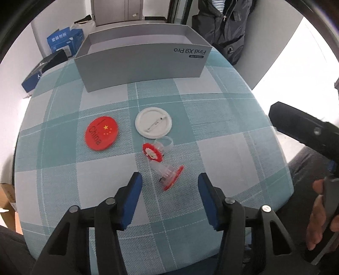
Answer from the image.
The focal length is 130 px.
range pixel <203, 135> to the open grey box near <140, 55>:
0.128 m
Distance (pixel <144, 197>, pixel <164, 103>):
0.117 m
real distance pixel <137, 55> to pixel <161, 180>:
0.148 m
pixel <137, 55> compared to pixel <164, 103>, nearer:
Pixel <137, 55>
